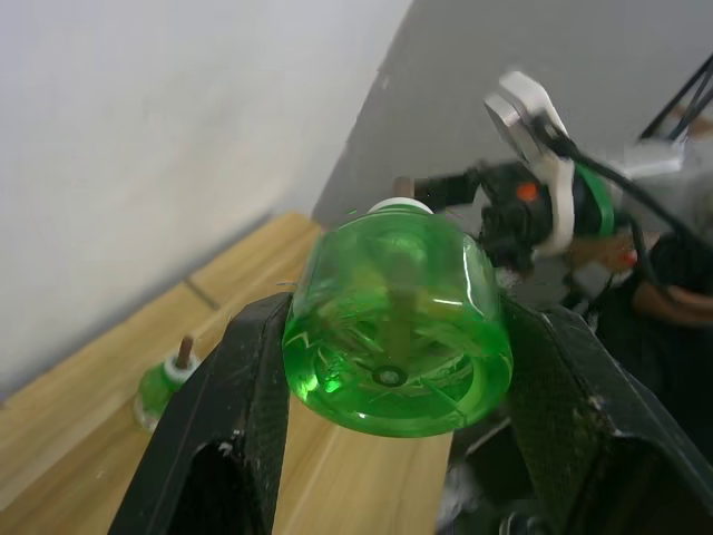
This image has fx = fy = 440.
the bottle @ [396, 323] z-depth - 3.2 in.
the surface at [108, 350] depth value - 13.7 in.
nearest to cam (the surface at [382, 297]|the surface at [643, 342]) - The surface at [382, 297].
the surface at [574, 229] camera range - 10.4 in.
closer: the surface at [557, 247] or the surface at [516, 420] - The surface at [516, 420].
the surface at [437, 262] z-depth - 3.4 in.
